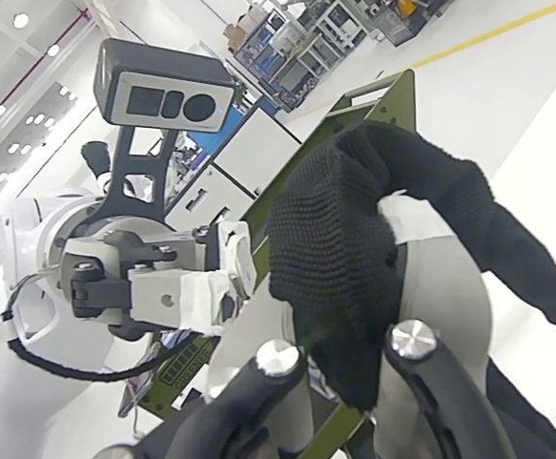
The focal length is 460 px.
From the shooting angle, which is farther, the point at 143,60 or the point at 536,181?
the point at 536,181

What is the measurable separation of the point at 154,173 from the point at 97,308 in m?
0.117

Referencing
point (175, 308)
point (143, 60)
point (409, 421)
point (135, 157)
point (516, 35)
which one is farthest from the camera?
point (516, 35)

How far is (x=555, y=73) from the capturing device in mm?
2010

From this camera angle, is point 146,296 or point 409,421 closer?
point 409,421

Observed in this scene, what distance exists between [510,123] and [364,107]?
153.9cm

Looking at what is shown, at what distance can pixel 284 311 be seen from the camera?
103mm

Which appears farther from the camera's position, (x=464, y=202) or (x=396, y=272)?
(x=464, y=202)

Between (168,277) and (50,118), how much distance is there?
23.353 feet

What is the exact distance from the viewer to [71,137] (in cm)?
636.2

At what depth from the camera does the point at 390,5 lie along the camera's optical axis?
169.22 inches

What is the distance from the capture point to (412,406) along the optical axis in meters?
0.082

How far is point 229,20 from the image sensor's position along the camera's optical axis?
4.869 m

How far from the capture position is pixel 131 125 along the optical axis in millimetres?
248

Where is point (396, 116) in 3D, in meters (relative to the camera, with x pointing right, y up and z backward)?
(0.203, 0.187, -0.759)

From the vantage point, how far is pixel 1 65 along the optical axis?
19.244ft

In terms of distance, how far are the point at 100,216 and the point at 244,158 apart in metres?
2.078

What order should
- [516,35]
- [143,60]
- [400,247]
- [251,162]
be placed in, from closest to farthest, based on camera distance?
[400,247]
[143,60]
[251,162]
[516,35]

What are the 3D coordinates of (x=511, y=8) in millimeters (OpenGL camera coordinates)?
(1608, 1516, -2983)

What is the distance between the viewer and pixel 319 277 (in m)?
0.097

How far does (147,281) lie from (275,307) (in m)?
0.093

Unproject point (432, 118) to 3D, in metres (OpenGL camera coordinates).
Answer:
(0.979, 0.684, -2.792)

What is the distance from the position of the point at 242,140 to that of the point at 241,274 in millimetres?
2198
